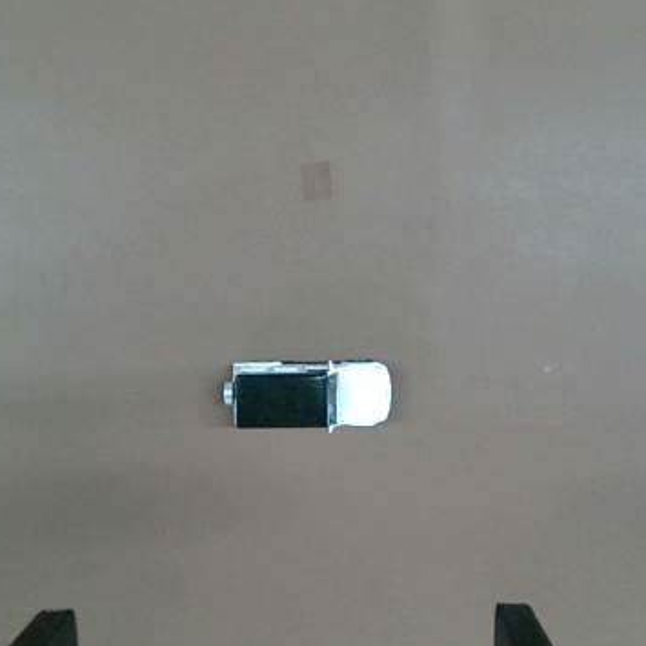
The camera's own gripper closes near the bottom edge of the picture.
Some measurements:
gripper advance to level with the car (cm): 39
